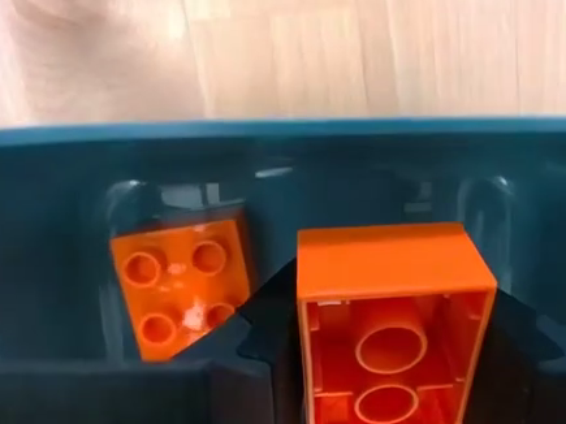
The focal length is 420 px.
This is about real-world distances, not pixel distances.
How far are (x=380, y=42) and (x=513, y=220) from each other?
0.244 feet

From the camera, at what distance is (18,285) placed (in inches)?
4.45

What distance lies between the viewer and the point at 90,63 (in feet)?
0.420

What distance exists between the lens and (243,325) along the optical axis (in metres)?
0.071

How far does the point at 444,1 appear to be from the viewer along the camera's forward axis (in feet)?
0.438

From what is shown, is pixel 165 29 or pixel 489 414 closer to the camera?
pixel 489 414

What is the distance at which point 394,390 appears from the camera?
0.257 ft

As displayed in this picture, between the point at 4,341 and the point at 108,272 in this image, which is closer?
the point at 4,341

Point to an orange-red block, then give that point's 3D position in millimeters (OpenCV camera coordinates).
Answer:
(393,336), at (20, 22, 74)

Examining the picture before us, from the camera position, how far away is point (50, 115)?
0.129 meters

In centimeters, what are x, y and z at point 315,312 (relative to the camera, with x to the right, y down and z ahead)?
(0.6, 1.7, 7.0)

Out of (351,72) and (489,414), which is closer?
(489,414)

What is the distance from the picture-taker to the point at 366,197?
13.4 cm

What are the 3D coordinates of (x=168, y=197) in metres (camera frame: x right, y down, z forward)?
(-0.035, -0.005, 0.134)

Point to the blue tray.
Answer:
(29, 178)

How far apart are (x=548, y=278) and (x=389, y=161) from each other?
6.5 cm

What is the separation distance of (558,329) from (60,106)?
0.448ft

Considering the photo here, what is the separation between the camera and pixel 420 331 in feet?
0.227

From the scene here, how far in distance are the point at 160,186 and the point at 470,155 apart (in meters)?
0.095
